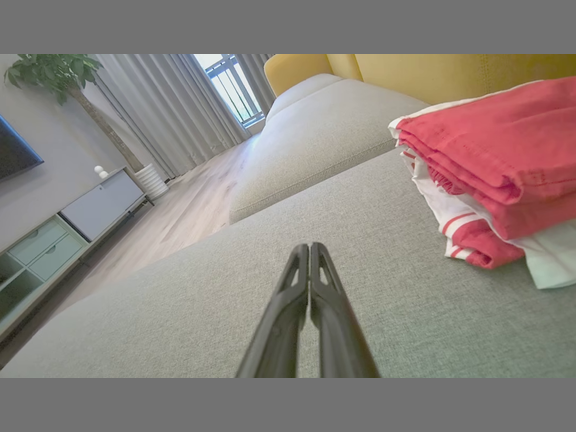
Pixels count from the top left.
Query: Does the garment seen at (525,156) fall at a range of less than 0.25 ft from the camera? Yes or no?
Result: no
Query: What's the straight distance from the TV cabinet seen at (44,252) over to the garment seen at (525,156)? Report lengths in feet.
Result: 8.3
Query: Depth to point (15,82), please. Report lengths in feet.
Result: 8.2
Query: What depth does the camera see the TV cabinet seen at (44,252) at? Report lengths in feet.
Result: 6.1
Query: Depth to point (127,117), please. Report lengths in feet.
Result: 11.9
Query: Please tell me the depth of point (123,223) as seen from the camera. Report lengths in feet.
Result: 9.8
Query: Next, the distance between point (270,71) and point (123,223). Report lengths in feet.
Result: 7.3
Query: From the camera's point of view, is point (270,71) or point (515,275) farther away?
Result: point (270,71)
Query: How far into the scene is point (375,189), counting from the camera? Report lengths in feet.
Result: 1.0
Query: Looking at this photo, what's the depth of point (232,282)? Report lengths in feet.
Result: 0.9
